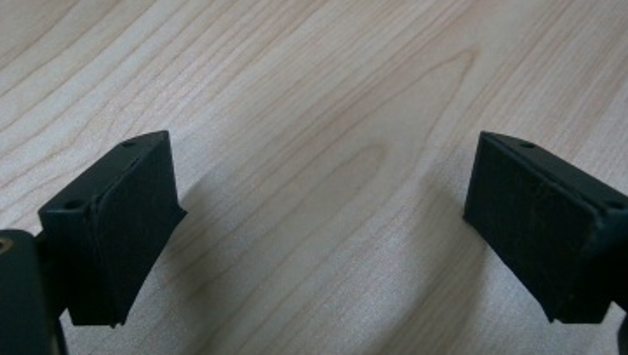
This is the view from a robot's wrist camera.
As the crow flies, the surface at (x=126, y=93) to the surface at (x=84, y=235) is 7.4 centimetres.
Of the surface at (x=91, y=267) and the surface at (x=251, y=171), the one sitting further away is the surface at (x=251, y=171).
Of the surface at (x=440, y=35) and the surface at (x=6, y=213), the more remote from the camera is the surface at (x=440, y=35).
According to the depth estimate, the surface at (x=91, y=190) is 6.7 centimetres from the camera.
